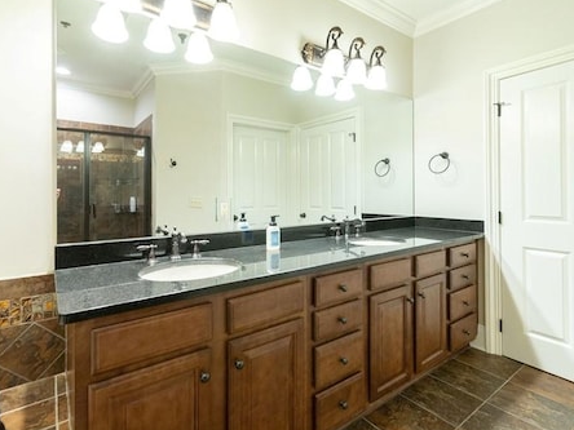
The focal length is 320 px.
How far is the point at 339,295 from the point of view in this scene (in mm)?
1418

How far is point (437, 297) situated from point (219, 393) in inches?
57.8

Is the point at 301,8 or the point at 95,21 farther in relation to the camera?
the point at 301,8

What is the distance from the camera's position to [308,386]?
51.5 inches

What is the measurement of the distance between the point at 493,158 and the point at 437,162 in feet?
1.30

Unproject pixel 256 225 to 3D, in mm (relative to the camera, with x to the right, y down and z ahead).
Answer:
(-188, 63, 1925)

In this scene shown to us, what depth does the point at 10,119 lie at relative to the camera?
1.15 meters

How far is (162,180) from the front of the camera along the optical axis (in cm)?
160

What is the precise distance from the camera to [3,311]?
1.11 meters

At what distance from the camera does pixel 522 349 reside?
2.23 metres

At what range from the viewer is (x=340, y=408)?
1.42m

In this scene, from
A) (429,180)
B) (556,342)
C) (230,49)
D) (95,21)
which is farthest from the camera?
(429,180)

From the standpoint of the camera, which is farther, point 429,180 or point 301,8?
point 429,180

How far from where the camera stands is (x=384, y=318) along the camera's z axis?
1.62m

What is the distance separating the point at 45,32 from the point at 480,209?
107 inches

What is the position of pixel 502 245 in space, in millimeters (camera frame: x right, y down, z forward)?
(1507, 220, 2315)

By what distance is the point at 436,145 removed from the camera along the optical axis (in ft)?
8.65

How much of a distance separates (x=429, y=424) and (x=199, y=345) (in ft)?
4.36

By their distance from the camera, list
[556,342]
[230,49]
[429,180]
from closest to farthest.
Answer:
[230,49] → [556,342] → [429,180]

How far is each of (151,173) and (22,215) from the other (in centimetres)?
56

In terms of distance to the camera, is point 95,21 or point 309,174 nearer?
point 95,21

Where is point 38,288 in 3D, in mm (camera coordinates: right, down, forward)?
(-962, 284, 1189)

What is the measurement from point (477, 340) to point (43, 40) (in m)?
3.12
